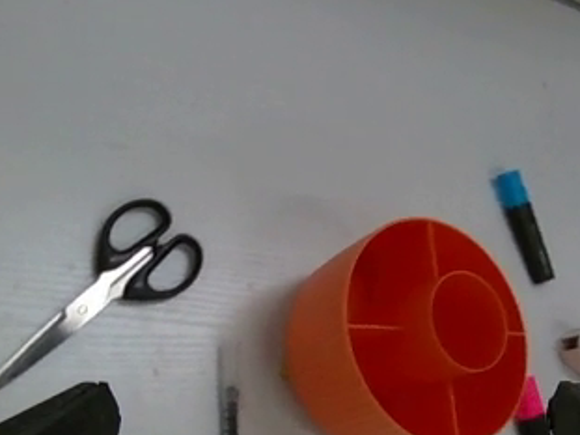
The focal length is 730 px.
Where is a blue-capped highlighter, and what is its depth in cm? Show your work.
Position in the image: (511, 193)
Opposite edges: (504, 172), (543, 281)
Size in pixels = sqrt((543 - 504)^2 + (281 - 172)^2) = 116 px
Real size: about 10.4 cm
Depth = focal length * real size / size in pixels = 730 * 10.4 / 116 = 65.4 cm
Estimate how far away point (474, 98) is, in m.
0.68
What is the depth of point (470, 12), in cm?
70.8
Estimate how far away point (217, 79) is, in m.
0.52
